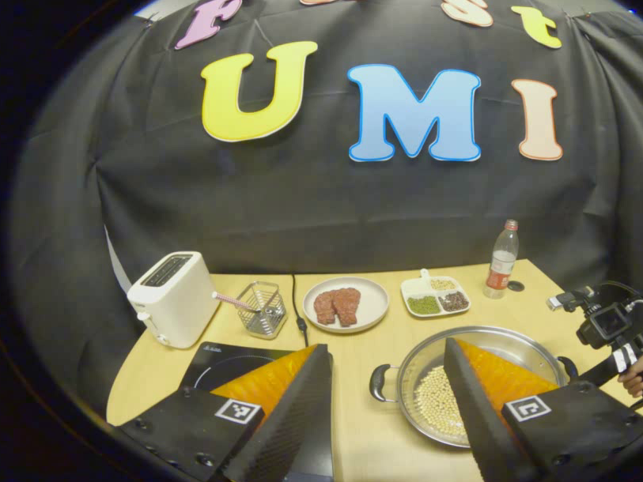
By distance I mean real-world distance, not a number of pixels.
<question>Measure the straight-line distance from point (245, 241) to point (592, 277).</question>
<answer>53.4 in</answer>
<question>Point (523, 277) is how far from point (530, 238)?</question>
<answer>7.3 in</answer>
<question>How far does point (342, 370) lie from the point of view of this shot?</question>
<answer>17.4 in</answer>
